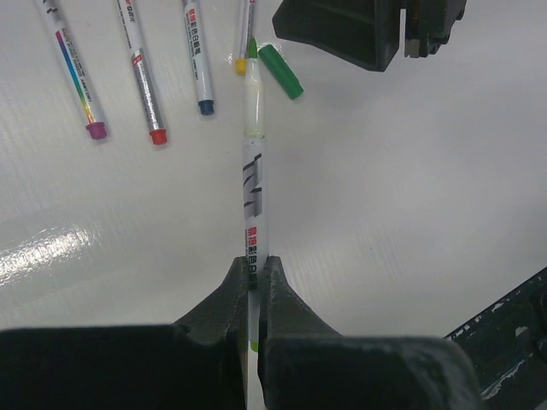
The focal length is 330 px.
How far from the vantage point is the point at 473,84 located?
1.038 ft

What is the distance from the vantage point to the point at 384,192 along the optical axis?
0.276m

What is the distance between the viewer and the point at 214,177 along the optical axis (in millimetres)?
227

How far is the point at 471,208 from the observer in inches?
12.23

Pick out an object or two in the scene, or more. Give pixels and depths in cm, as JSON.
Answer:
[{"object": "loose green cap", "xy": [280, 71], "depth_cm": 23.7}, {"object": "white-grey pen", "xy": [254, 162], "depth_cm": 12.5}]

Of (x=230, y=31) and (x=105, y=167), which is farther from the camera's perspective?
(x=230, y=31)

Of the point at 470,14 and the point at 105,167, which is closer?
the point at 105,167

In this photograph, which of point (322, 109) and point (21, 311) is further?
point (322, 109)

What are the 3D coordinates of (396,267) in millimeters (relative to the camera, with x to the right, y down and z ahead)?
(99, 50, 278)

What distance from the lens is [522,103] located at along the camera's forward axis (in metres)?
0.341

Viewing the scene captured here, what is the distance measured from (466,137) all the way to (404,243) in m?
0.122

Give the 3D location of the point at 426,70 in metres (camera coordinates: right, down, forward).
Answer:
(0.134, -0.124, 0.296)

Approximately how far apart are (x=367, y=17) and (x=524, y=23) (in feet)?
1.003

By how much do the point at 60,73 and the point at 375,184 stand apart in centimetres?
23.2

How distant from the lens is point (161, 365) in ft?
0.105

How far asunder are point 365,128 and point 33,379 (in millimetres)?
271

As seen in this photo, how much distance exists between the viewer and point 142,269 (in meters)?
0.209

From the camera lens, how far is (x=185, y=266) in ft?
0.716
